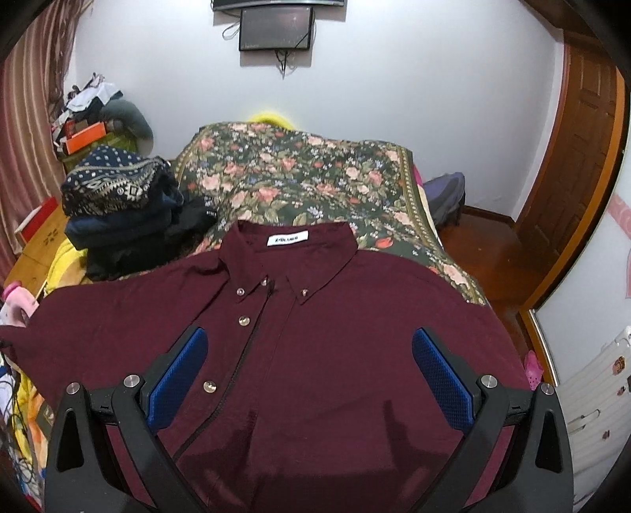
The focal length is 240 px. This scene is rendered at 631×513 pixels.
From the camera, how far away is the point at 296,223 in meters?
0.366

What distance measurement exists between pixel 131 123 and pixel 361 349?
66.05 inches

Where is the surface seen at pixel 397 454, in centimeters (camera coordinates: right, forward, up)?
(6.2, 12.1, -13.4)

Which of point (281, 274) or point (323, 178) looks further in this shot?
point (323, 178)

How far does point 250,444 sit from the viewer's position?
13.4 centimetres

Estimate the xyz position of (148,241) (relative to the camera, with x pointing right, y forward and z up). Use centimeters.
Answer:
(-27.8, 36.0, 3.5)

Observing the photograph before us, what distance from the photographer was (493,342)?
234 millimetres

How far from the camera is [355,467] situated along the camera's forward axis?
116mm

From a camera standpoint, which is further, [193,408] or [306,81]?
[306,81]

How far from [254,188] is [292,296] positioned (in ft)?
0.837

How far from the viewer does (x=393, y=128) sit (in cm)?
122.0

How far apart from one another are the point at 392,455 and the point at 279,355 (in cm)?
12.9

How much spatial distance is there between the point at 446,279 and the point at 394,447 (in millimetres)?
250

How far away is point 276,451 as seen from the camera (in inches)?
5.05

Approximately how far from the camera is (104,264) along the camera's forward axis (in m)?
0.344

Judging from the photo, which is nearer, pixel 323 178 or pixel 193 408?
pixel 193 408

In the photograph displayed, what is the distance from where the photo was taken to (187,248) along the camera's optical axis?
1.372ft
